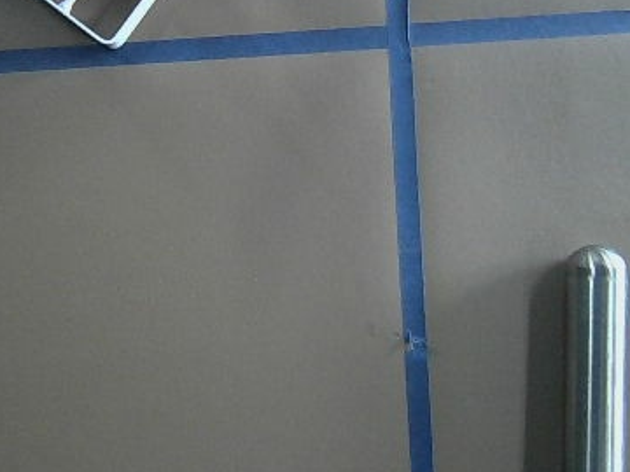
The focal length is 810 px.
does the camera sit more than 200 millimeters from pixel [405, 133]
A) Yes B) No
A
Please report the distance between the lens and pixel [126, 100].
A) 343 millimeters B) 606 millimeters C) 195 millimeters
A
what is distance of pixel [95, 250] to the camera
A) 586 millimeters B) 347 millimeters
B
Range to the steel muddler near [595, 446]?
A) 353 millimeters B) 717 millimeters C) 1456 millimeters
A
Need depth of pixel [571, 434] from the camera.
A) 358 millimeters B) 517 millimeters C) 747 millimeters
A
